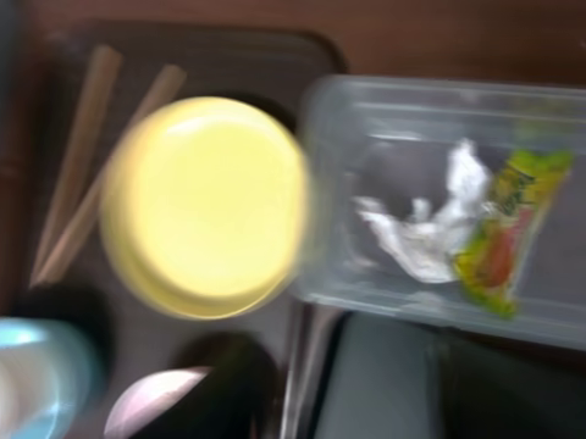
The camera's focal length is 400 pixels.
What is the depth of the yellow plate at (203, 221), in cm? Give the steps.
Real size ≈ 18.9 cm
Opposite edges: (203, 98), (203, 317)
Apparent size = 317 − 98 = 219 px
Distance from the camera = focal length × real size / apparent size = 400 × 18.9 / 219 = 34.5 cm
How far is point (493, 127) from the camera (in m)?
0.27
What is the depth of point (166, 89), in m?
0.37
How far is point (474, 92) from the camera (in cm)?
22.4
